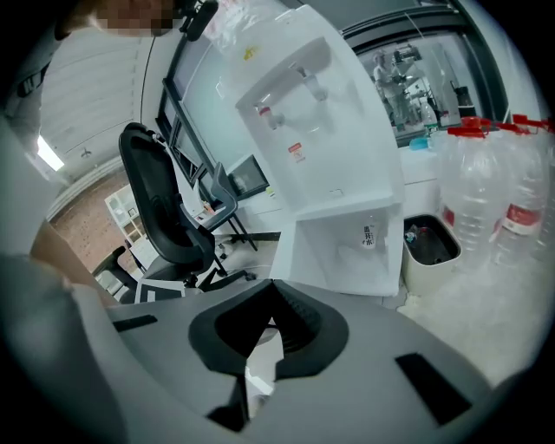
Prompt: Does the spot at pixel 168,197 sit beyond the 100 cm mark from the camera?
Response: No.

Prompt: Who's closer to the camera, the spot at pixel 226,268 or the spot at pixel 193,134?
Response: The spot at pixel 226,268.

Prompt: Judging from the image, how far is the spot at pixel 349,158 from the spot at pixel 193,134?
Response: 194.9 cm.

